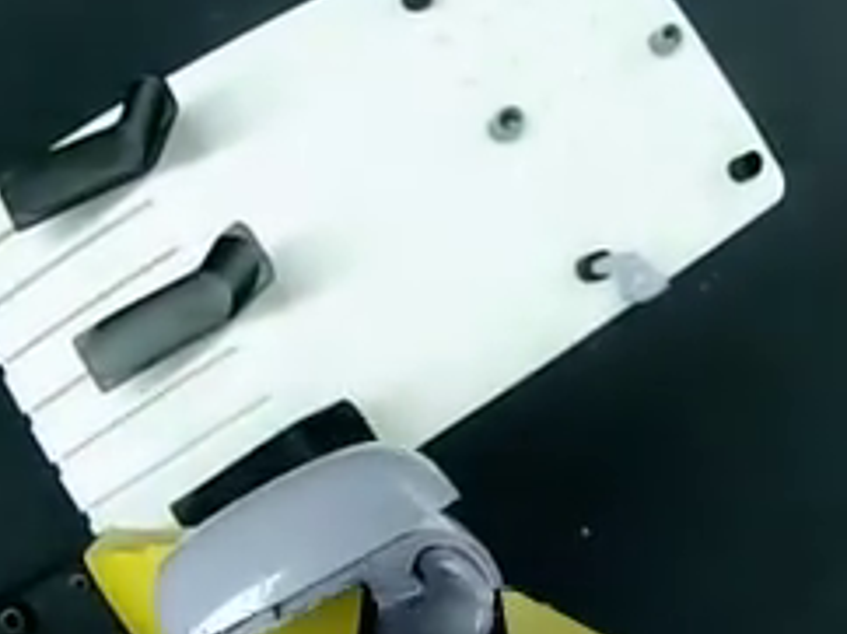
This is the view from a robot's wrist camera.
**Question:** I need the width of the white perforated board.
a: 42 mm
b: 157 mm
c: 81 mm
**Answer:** b

